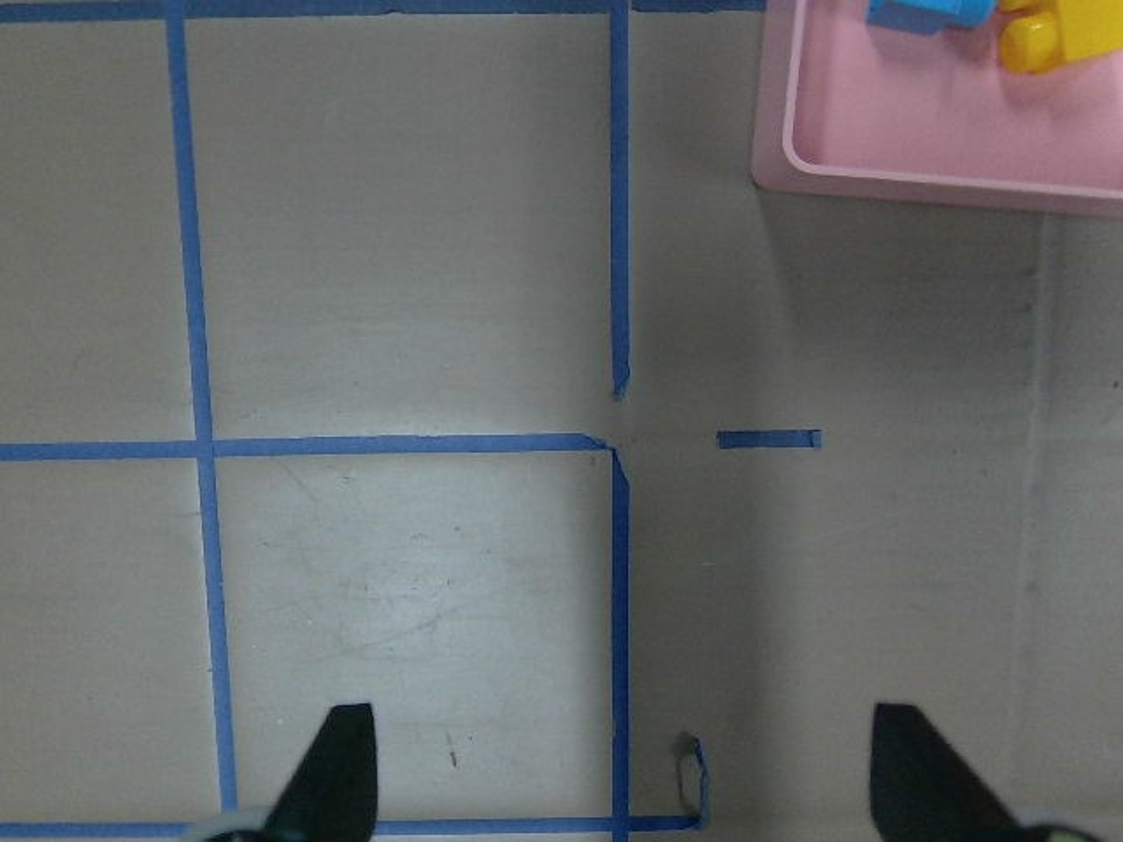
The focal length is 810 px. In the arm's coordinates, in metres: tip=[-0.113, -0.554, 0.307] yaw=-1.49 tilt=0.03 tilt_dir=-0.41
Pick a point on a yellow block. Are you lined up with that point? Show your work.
Yellow block: at (1058, 34)
Going straight down, the gripper lands at: (584, 475)
Gap right in the image: about 0.243 m
Gap up in the image: about 0.229 m
Image right, in the arm's axes = (cos(yaw), sin(yaw)) = (cos(-1.49), sin(-1.49)) = (0.081, -0.997)
Image up, in the arm's axes = (-sin(yaw), cos(yaw)) = (0.997, 0.081)
Move = gap right * image right + gap up * image up = 0.243 * (0.081, -0.997) + 0.229 * (0.997, 0.081) = (0.248, -0.224) m
Goal = tip + move = (-0.113, -0.554) + (0.248, -0.224) = (0.135, -0.778) m
Length of the move = sqrt(0.248^2 + (-0.224)^2) = 0.334 m
Lined up (within 0.02 m)? 0.334 >= 0.02, so no
